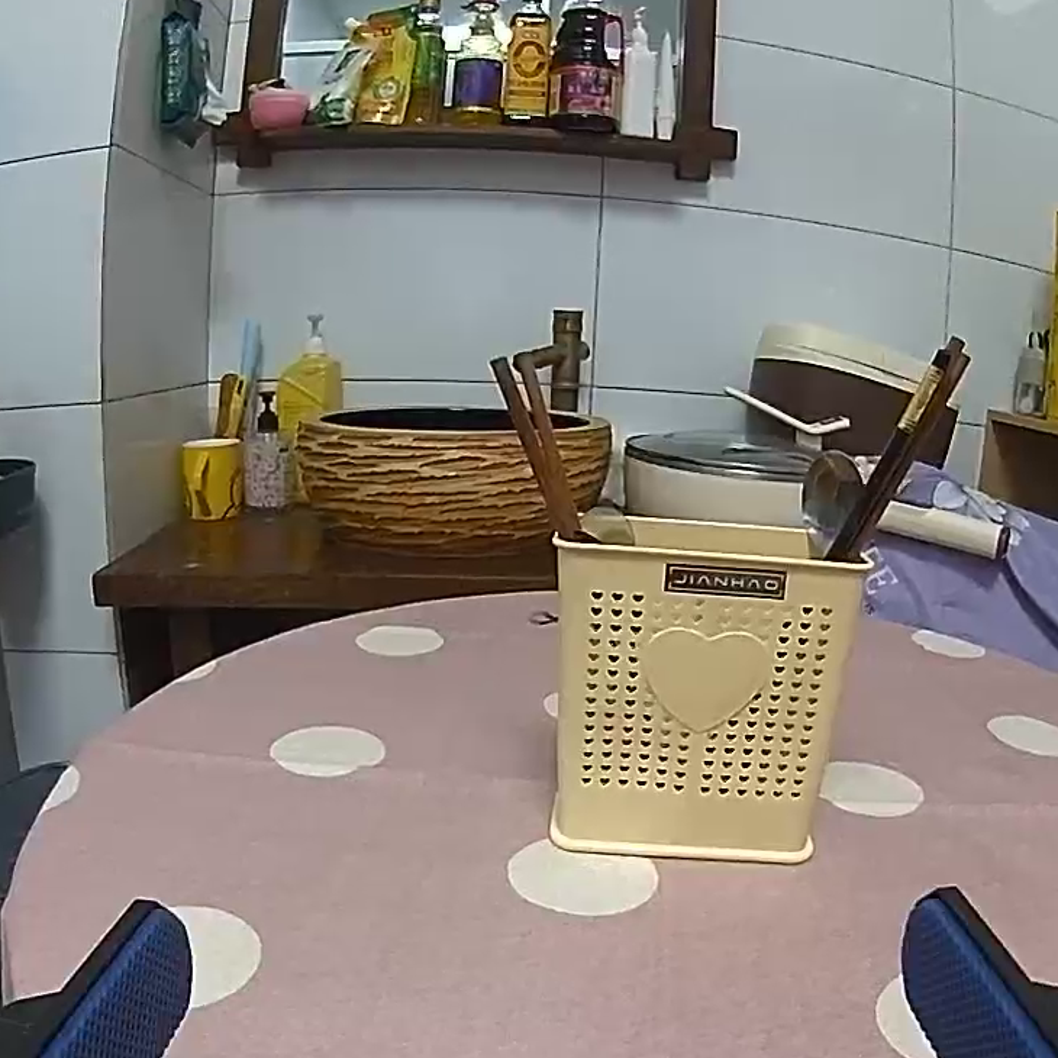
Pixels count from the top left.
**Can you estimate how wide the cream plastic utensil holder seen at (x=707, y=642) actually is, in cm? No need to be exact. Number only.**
13

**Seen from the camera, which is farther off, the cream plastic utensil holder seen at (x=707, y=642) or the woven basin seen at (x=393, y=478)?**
woven basin

